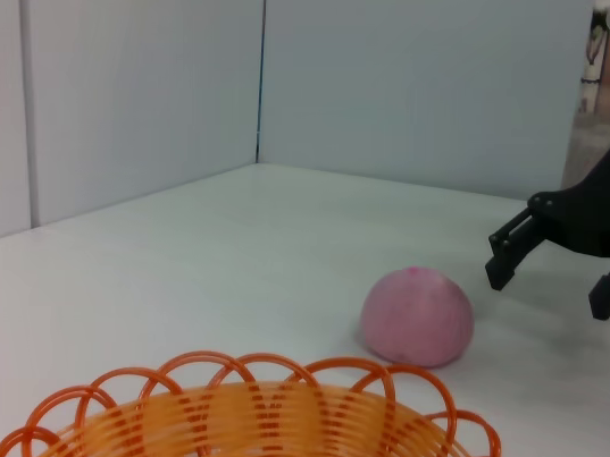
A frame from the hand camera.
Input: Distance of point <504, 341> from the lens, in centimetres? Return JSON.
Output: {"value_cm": 41.4}
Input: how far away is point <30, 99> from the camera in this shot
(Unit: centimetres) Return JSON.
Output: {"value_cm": 52.8}
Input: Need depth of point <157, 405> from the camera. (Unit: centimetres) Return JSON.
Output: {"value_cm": 26.9}
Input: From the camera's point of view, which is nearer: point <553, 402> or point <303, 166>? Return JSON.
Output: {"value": "point <553, 402>"}
